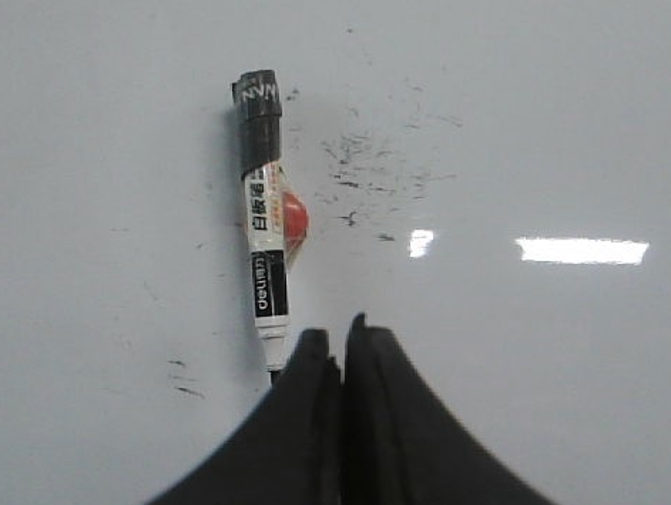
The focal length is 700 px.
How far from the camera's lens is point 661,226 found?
327 mm

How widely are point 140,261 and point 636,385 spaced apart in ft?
0.78

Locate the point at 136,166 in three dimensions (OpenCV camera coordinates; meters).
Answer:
(-0.094, -0.041, 0.331)

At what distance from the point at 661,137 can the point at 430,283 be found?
129mm

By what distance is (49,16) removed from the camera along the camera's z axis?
1.108 feet

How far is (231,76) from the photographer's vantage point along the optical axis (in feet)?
1.09

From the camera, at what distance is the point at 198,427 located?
12.83 inches

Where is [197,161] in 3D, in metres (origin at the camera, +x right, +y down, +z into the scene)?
(-0.065, -0.043, 0.331)

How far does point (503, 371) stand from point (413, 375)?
23.9 cm

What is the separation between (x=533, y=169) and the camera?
0.33m

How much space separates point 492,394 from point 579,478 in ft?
0.18

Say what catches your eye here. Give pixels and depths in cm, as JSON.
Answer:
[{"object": "board", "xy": [606, 80], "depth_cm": 32.7}]

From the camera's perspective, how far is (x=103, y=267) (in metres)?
0.33

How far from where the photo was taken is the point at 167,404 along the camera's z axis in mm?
326

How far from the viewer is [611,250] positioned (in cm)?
32.7
